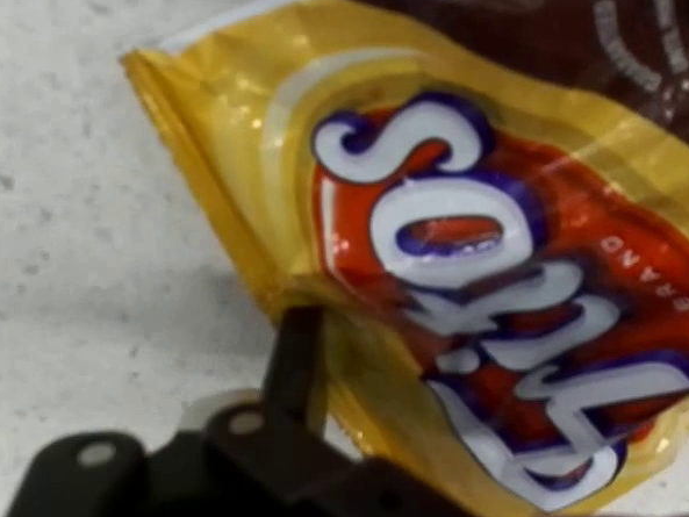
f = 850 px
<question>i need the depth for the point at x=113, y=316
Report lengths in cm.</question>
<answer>Approximately 17.4 centimeters.</answer>
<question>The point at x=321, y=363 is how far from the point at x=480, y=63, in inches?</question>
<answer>I'd say 2.1 inches.</answer>
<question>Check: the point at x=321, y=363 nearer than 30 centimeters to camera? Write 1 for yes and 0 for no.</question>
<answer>1</answer>
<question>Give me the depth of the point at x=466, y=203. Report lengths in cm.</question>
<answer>The camera is 12.2 centimeters from the point at x=466, y=203.</answer>
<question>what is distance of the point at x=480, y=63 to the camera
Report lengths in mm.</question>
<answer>I'd estimate 117 millimeters.</answer>
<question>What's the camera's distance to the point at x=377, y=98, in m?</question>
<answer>0.121 meters, roughly.</answer>
